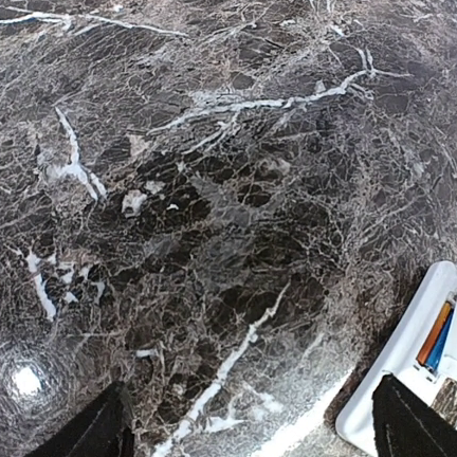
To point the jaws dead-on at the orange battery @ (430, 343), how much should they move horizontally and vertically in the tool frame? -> right by 107 millimetres / down by 63 millimetres
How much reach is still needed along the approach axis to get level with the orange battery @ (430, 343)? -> around 77 millimetres
